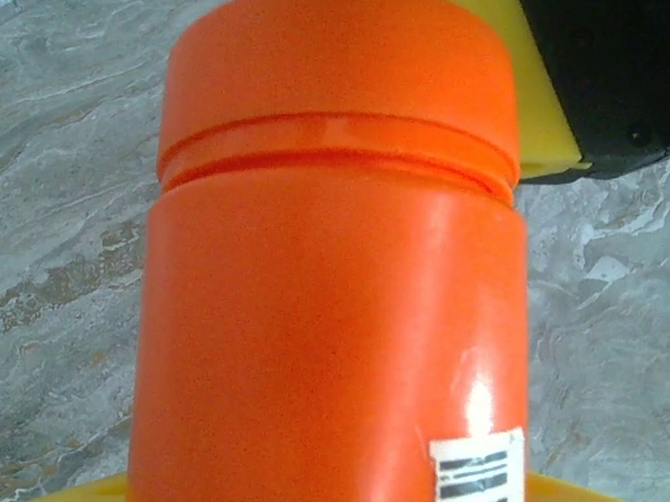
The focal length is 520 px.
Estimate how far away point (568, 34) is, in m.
0.119
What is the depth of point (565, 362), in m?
0.323
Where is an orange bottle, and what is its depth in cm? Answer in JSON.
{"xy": [324, 313], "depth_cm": 5.3}
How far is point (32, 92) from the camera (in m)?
0.378
